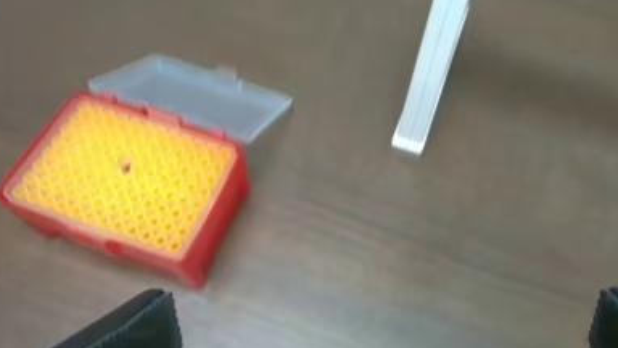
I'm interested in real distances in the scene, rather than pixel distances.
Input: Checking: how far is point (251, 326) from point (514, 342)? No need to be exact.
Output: 17 centimeters.
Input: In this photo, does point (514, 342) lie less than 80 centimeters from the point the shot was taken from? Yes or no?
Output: Yes.
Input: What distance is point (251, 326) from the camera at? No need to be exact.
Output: 36 centimeters.
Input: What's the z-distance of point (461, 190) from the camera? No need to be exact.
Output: 40 centimeters.
